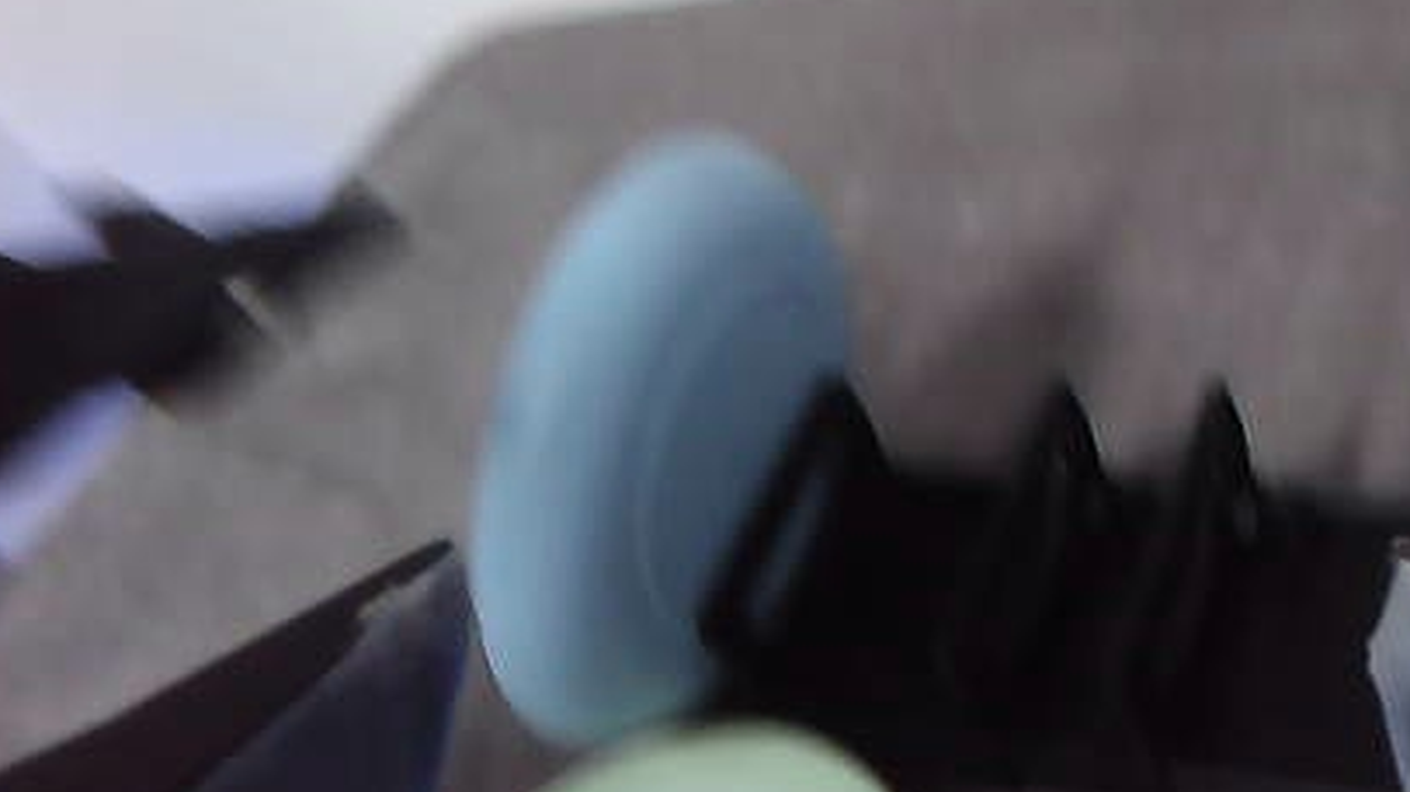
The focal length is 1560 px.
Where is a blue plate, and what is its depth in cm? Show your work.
Position in the image: (658, 425)
Opposite edges: (526, 719), (761, 155)
Size in pixels = √((761 - 526)² + (719 - 155)²) = 611 px
Real size ≈ 18.4 cm
Distance = focal length · real size / size in pixels = 1560 · 18.4 / 611 = 47.0 cm
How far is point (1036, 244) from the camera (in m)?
0.674
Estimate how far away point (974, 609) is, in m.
0.480
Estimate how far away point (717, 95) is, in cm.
88.8
